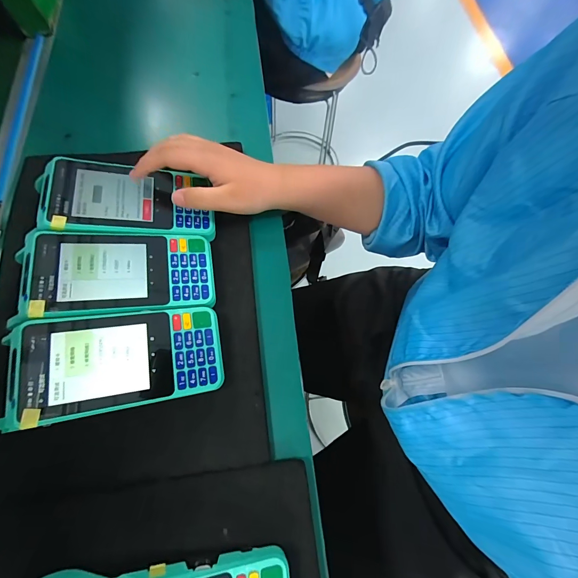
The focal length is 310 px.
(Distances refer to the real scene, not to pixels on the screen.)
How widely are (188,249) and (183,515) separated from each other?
220 mm

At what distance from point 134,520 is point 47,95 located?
596mm

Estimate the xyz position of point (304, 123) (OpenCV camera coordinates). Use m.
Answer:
(0.070, -0.785, 1.462)

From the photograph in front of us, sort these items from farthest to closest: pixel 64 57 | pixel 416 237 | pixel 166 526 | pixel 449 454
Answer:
pixel 64 57
pixel 416 237
pixel 166 526
pixel 449 454

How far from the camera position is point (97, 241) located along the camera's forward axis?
0.880 ft

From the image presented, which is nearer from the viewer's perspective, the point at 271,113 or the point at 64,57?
the point at 64,57

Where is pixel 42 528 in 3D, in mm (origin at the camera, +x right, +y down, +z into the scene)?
(-189, 184, 238)

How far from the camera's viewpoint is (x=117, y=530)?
0.232m

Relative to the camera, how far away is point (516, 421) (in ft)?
0.603

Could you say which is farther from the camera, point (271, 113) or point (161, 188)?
point (271, 113)

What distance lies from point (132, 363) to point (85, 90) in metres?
0.543

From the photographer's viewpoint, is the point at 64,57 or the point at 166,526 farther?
the point at 64,57

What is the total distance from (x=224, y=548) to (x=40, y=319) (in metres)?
0.219

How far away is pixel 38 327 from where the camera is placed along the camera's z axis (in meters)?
0.228

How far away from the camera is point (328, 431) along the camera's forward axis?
36.23 inches

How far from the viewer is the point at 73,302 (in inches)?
9.63

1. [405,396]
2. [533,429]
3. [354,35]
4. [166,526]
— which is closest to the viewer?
[533,429]

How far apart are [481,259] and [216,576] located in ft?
0.950

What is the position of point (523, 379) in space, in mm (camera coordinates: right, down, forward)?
(165, 63, 223)

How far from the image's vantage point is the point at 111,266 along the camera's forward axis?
266mm

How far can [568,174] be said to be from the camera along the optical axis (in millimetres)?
184

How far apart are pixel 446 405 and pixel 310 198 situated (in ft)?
0.768

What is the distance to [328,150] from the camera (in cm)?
151.3
